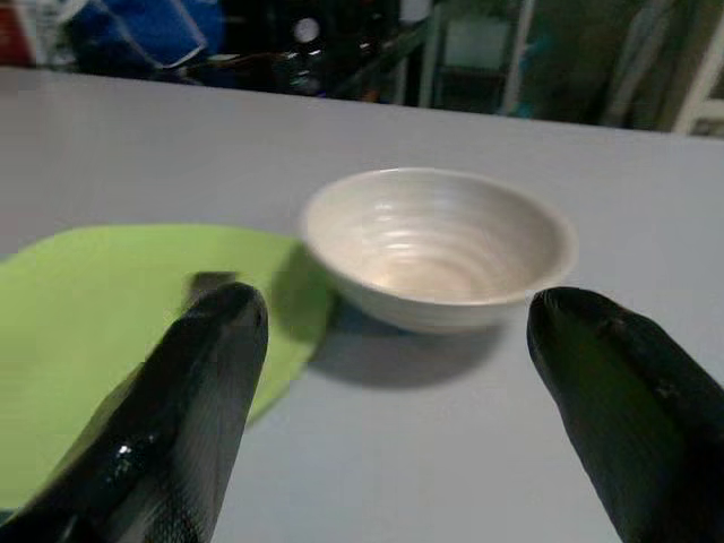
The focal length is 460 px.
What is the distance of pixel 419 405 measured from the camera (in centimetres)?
21.9

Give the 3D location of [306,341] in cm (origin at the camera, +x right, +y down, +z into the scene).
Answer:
(-2.9, 4.1, 25.0)

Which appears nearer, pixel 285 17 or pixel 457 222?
pixel 457 222

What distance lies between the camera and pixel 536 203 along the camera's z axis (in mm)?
279

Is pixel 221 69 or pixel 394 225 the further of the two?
pixel 221 69

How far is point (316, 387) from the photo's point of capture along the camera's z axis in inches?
9.01

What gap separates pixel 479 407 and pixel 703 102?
142.0 cm

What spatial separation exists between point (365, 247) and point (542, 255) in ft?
0.360

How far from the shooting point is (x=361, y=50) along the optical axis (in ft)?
3.218

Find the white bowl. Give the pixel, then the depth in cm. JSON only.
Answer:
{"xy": [439, 242], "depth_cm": 31.3}

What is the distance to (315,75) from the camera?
2.717 feet

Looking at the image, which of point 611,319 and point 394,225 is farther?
point 394,225

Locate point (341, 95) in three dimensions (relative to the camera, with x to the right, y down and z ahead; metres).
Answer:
(-0.034, -0.303, 0.822)

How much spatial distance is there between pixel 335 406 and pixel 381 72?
928 mm

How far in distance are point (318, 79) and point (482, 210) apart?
0.619m

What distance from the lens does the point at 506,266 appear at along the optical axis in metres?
0.276

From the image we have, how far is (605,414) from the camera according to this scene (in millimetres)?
75

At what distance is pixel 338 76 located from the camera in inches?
33.16
